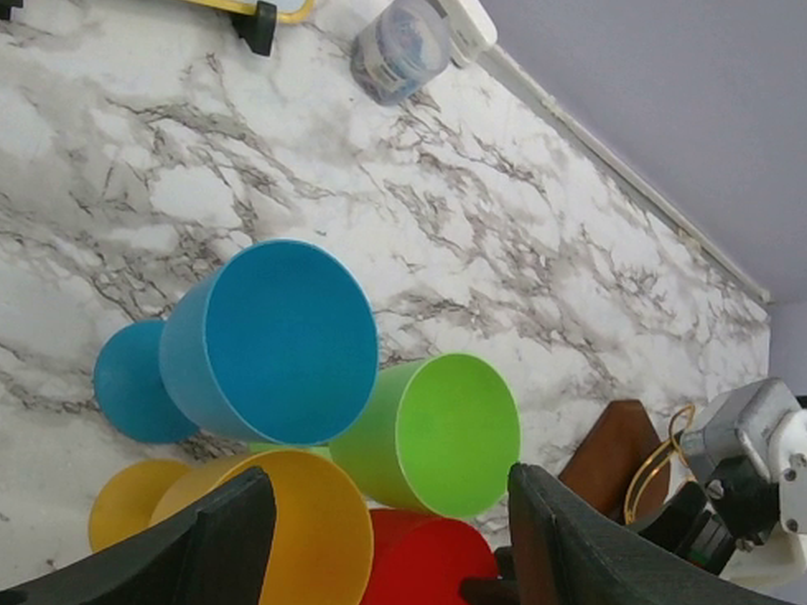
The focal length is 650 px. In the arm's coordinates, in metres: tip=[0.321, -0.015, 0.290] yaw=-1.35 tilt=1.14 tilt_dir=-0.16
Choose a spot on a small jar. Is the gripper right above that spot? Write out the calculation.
Small jar: at (402, 50)
Spot straight below the gripper: (92, 482)
Error right in the picture ≈ 0.173 m
Error up in the picture ≈ 0.310 m
Picture right, in the arm's axes = (cos(yaw), sin(yaw)) = (cos(-1.35), sin(-1.35)) = (0.219, -0.976)
Picture up, in the arm's axes = (-sin(yaw), cos(yaw)) = (0.976, 0.219)
Move = error right × picture right + error up × picture up = 0.173 × (0.219, -0.976) + 0.310 × (0.976, 0.219) = (0.340, -0.101) m
Target = tip + move = (0.321, -0.015) + (0.340, -0.101) = (0.661, -0.116) m
Distance to move = √(0.340² + (-0.101)²) = 0.355 m
Lined up (within 0.02 m)? 0.355 ≥ 0.02, so no
